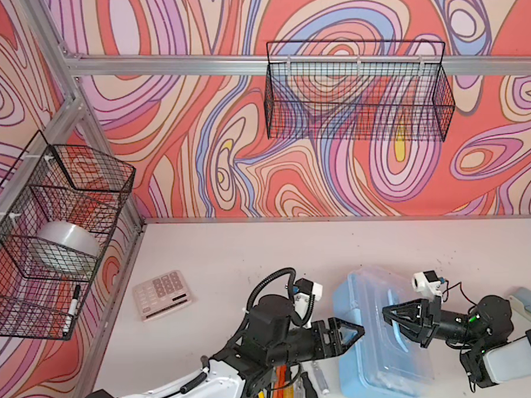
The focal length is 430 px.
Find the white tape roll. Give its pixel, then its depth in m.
(70, 250), 0.713 m
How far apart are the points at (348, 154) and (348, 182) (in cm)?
9.6
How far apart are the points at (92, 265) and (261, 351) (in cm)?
33.4
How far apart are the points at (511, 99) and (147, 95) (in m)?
0.851
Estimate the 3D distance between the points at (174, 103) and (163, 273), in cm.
41.6
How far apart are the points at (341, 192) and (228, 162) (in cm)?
32.0
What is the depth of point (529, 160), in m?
1.143
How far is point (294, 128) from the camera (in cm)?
106.4
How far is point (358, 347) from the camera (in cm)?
84.3
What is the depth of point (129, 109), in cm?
101.1
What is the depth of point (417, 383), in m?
0.823
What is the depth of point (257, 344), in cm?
67.0
